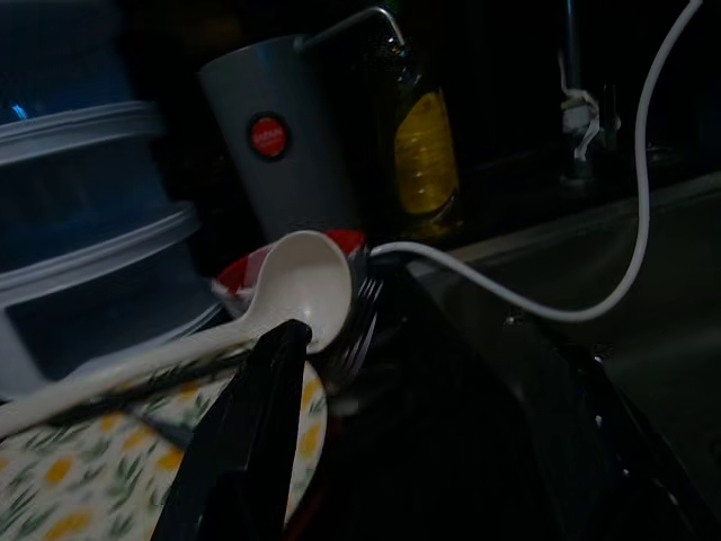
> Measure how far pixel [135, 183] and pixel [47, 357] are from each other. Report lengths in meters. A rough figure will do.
That's roughly 0.22 meters.
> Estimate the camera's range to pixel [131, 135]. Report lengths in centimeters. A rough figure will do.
Roughly 40 centimeters from the viewpoint.
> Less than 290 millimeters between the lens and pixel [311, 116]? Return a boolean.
False
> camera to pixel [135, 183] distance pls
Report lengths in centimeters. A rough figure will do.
It's about 52 centimeters away.
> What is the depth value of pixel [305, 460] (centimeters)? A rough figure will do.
20 centimeters.
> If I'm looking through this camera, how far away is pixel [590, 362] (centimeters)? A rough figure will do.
8 centimeters or so.
